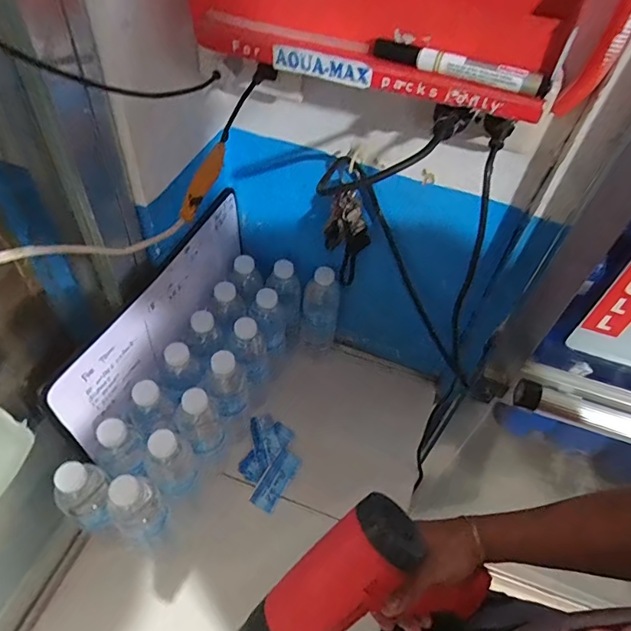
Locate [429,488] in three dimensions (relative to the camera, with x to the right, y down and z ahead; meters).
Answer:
(0.405, 0.616, 1.681)

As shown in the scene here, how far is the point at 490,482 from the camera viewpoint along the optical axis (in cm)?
173.9

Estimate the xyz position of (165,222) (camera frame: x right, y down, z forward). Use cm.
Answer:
(-18.1, -11.2, 57.6)

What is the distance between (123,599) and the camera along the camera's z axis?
24.82 inches

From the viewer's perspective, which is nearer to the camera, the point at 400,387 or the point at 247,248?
the point at 247,248

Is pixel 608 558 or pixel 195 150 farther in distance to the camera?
pixel 195 150

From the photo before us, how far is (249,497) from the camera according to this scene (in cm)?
73.8

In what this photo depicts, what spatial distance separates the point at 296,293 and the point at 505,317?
0.331 m

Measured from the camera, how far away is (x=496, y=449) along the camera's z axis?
5.841ft

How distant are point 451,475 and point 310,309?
3.813ft

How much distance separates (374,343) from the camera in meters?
0.894

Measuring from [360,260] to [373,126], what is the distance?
8.25 inches

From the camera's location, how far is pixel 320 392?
0.954m

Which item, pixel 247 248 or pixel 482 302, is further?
pixel 247 248

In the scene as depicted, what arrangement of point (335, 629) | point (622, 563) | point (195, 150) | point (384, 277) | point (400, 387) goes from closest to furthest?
point (335, 629), point (622, 563), point (195, 150), point (384, 277), point (400, 387)

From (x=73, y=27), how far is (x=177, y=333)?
0.372m

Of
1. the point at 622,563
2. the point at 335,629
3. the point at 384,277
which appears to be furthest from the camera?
the point at 384,277

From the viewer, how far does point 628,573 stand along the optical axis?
450mm

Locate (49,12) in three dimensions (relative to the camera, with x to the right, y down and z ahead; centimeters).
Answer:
(-19.6, -22.3, 35.3)

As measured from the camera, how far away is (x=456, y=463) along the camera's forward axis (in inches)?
66.93

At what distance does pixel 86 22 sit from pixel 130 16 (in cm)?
4.2

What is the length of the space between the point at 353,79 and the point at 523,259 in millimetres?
346

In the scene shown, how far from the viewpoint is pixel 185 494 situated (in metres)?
0.658
